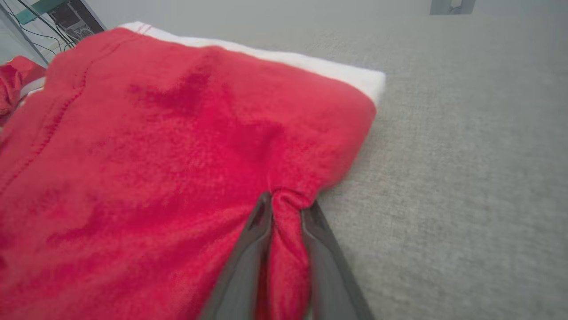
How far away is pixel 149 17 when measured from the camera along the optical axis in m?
0.630

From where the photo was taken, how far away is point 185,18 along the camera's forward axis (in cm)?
59.9

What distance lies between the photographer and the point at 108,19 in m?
0.689

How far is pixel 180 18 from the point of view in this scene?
603 millimetres
